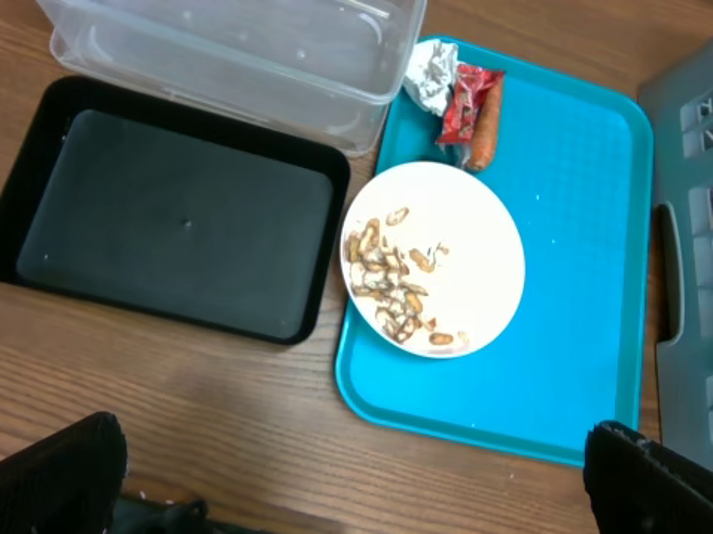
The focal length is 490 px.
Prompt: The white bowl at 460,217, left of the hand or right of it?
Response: Right

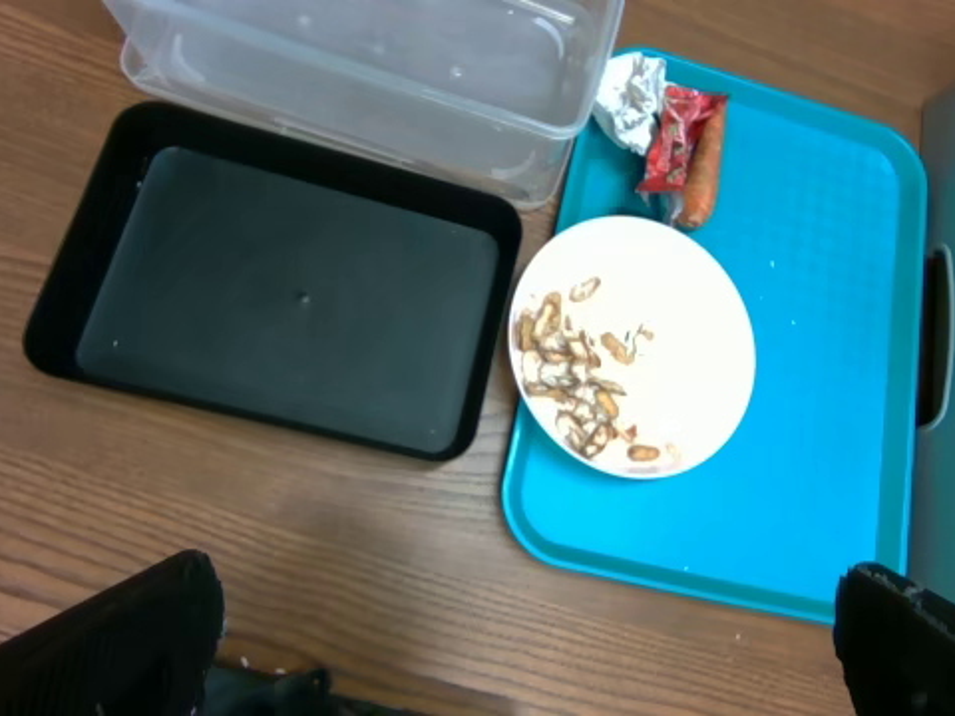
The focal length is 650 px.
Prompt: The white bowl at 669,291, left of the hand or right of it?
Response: Right

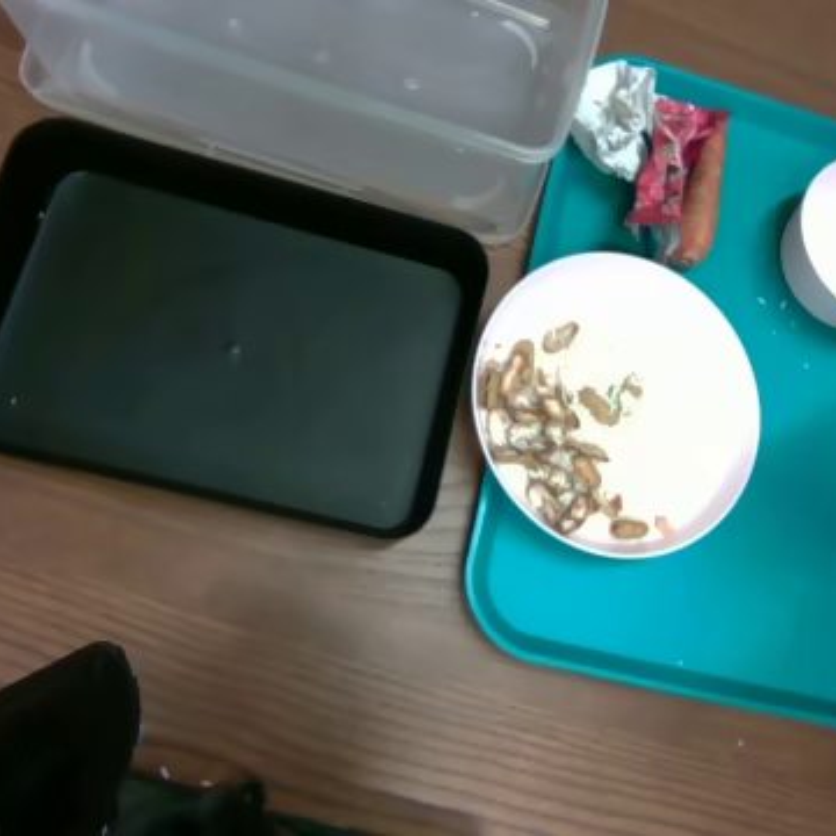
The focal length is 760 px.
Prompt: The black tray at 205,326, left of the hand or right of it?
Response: Left

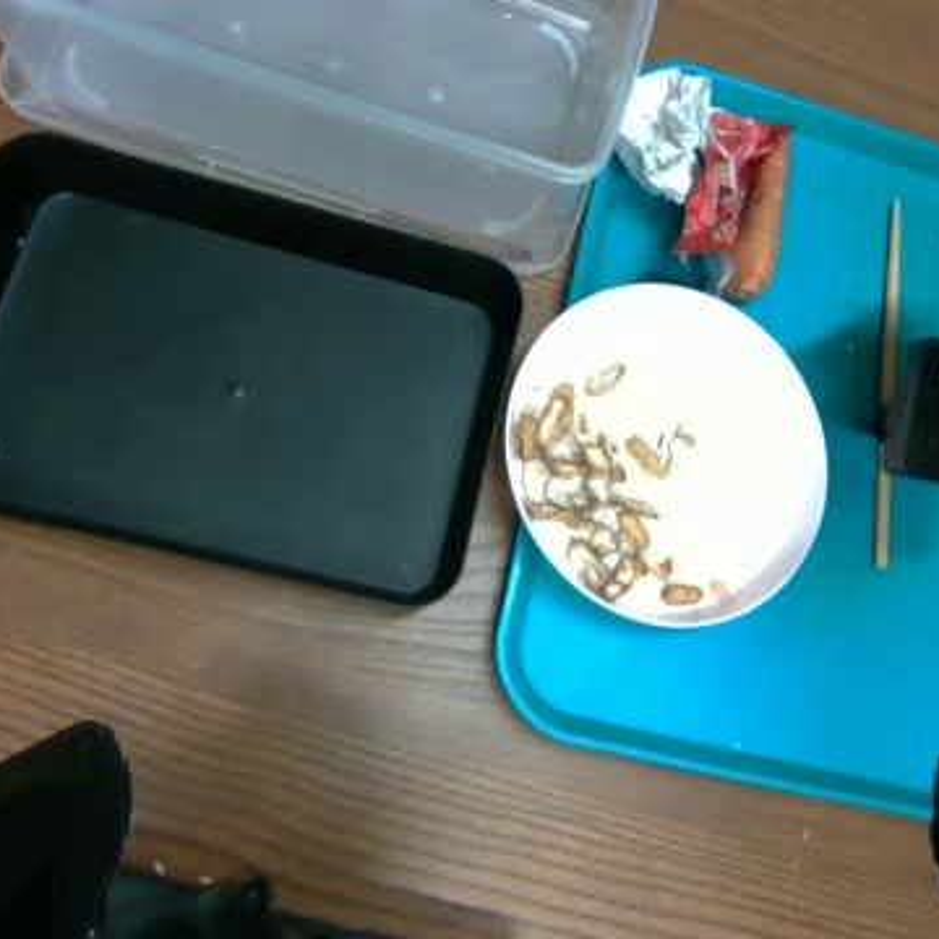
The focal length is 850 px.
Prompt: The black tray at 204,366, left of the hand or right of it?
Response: Left

